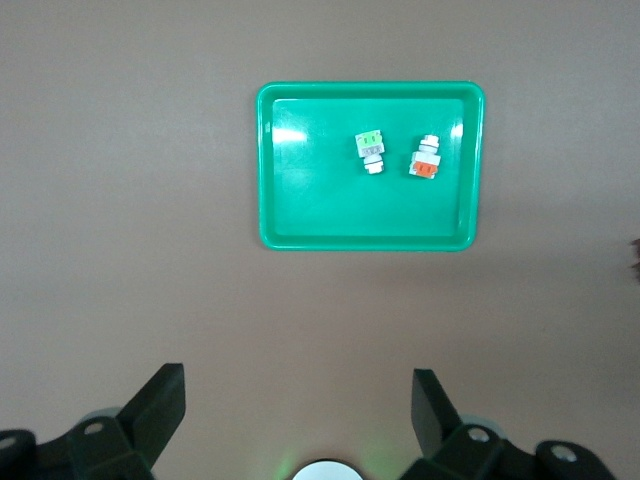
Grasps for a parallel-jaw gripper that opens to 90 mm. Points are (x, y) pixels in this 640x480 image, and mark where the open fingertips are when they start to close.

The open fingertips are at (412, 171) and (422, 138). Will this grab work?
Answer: No

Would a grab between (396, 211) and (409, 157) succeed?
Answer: No

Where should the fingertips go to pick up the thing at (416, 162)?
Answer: [[404, 153], [441, 159]]

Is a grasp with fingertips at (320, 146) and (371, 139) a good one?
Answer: No

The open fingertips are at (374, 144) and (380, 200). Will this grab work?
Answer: No

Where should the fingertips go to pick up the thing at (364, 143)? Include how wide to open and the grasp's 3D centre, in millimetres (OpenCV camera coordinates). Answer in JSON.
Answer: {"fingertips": [[351, 156], [388, 150]], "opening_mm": 57, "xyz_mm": [72, -140, 599]}

